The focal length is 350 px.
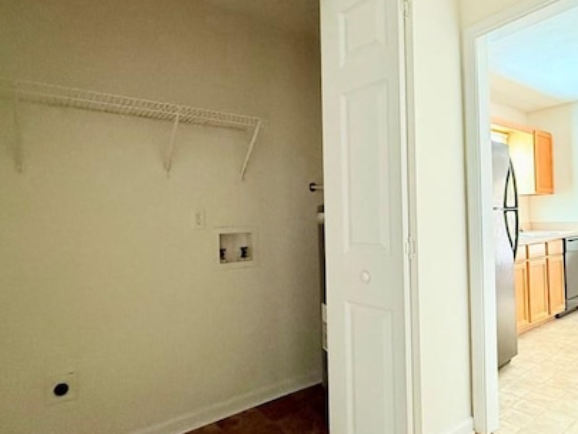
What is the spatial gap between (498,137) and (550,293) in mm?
1864

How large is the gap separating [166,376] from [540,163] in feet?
14.7

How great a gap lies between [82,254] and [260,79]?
1500 millimetres

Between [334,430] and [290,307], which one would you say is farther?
[290,307]

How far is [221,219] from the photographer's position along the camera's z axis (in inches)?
90.3

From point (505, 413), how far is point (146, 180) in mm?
2516

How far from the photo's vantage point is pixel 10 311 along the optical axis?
1.79m

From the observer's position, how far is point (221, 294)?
2.28m

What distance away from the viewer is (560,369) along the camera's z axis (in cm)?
246

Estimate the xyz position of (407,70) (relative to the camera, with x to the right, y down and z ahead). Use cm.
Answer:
(42, -51, 118)

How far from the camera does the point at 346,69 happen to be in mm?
1372

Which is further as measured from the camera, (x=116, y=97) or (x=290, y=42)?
(x=290, y=42)

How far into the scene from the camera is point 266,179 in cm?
245

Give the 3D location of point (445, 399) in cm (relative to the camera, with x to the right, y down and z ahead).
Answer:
(82, 94, 172)

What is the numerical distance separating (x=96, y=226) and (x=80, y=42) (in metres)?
0.94

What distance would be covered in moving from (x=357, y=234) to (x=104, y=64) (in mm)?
1630

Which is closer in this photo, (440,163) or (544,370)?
(440,163)

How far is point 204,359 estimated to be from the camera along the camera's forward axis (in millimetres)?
2207

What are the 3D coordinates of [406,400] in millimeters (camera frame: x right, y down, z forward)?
(412, 631, 1174)

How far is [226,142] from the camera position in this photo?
90.7 inches

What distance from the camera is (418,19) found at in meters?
1.69

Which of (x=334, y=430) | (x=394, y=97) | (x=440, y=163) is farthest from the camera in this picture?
(x=440, y=163)

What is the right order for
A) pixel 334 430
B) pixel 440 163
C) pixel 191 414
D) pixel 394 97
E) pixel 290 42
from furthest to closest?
pixel 290 42
pixel 191 414
pixel 440 163
pixel 334 430
pixel 394 97
